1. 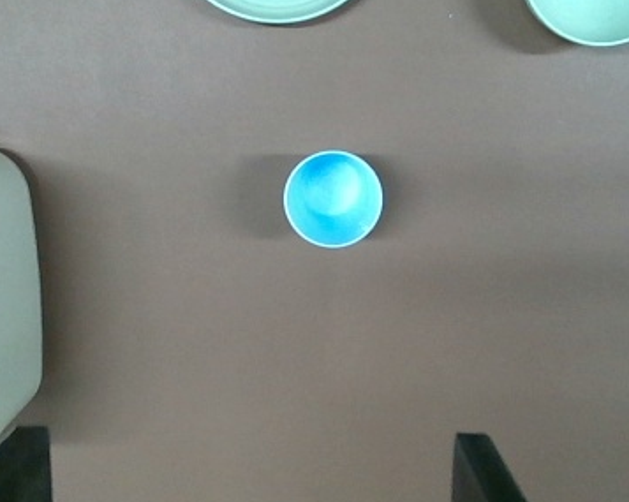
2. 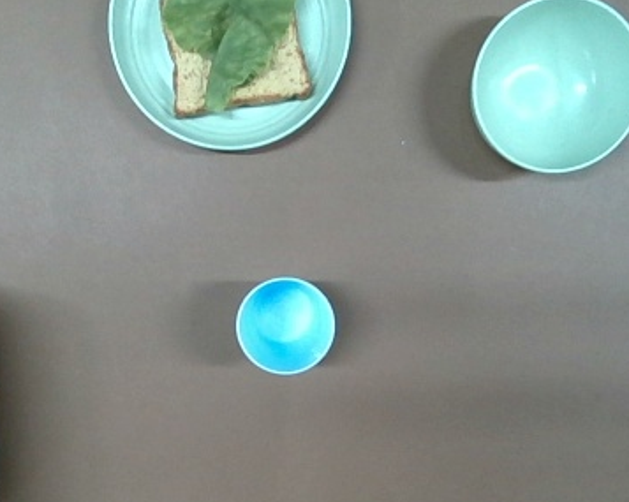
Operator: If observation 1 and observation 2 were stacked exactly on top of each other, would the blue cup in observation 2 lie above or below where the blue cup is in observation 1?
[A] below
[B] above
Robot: A
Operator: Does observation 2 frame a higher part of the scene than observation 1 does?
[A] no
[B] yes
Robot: B
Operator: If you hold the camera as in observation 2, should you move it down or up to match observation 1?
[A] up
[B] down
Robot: B
